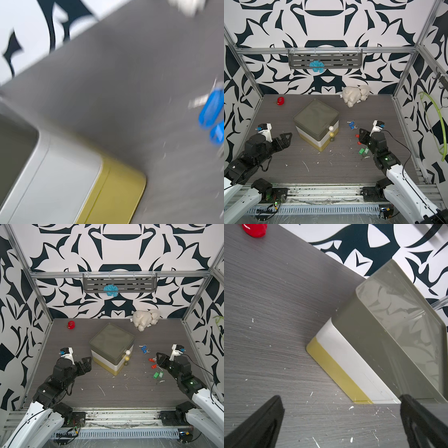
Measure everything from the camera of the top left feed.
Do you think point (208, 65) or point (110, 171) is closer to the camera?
Point (110, 171).
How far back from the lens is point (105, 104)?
About 18.2 inches.
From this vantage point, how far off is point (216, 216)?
About 10.0 inches.
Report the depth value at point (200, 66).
About 13.3 inches.
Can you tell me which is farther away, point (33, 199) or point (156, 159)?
Point (156, 159).
